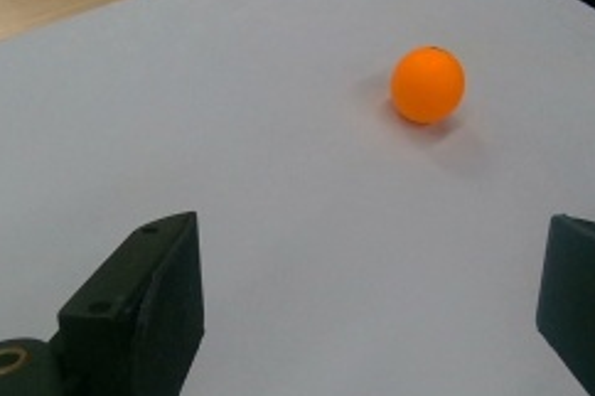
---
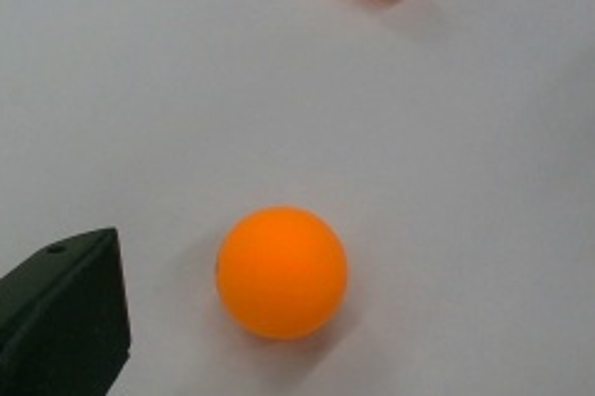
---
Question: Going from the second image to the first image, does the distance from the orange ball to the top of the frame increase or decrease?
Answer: decrease

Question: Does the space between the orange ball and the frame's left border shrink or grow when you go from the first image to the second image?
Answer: shrink

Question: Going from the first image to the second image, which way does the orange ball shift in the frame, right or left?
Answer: left

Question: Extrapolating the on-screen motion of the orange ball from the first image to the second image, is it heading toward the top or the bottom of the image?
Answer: the bottom

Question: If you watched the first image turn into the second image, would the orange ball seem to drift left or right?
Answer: left

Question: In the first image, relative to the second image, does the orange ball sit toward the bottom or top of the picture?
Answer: top

